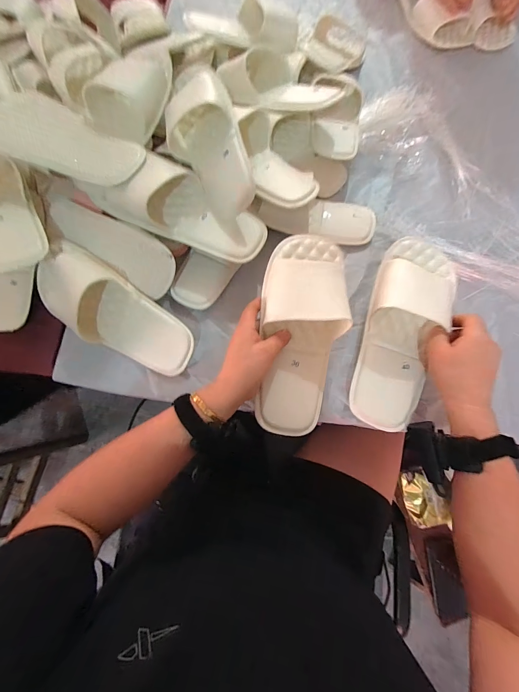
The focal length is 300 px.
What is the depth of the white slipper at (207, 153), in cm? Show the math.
Edges: (187, 80), (229, 222)
True span across the line of sight: about 21.2 cm
Span in pixels = sqrt((229 - 187)^2 + (222 - 80)^2) = 148 px
Depth = focal length * true span / span in pixels = 300 * 21.2 / 148 = 43.0 cm
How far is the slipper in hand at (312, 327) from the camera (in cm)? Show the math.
Edges: (311, 235), (298, 436)
True span across the line of sight: about 26.6 cm
Span in pixels = sqrt((311 - 298)^2 + (436 - 235)^2) = 201 px
Depth = focal length * true span / span in pixels = 300 * 26.6 / 201 = 39.7 cm
